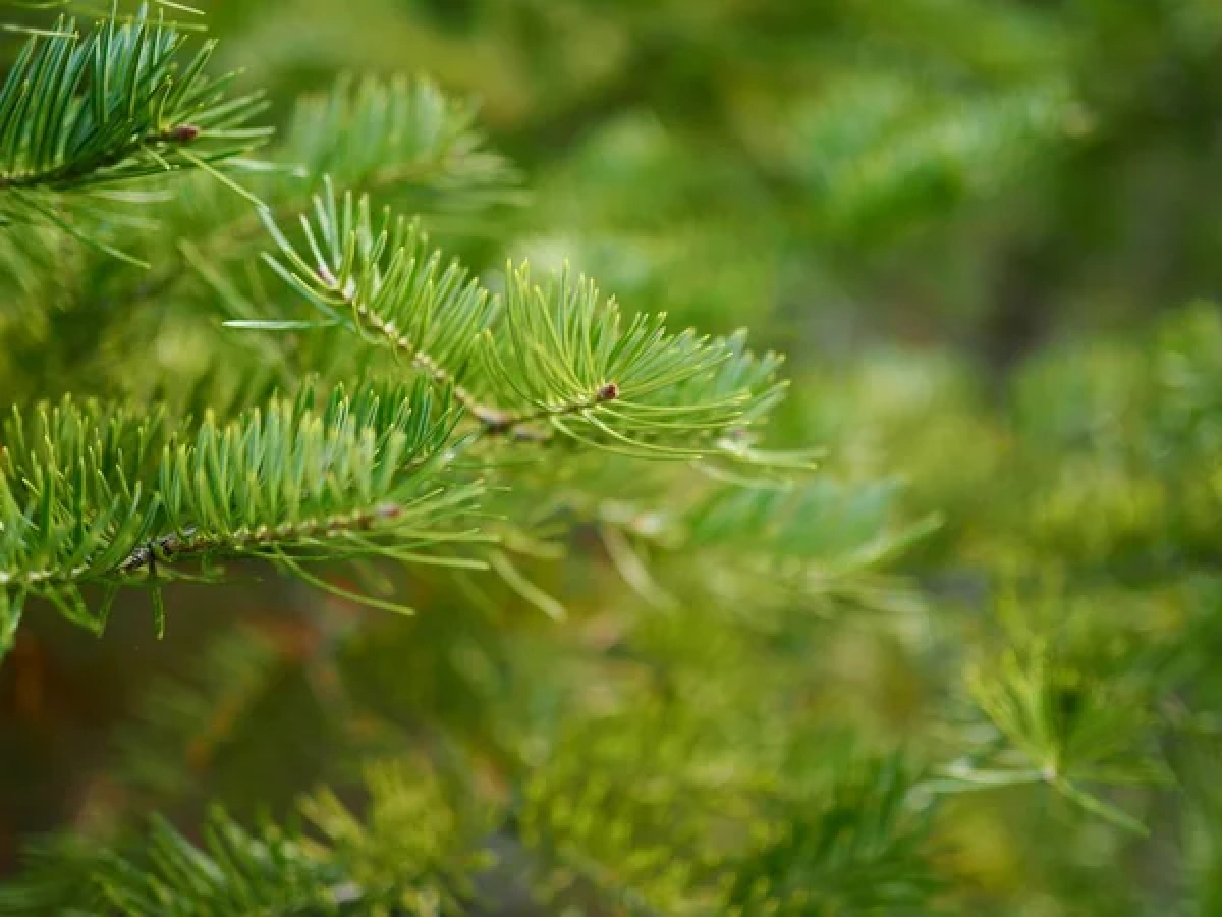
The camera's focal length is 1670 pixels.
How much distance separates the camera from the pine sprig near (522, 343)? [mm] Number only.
345
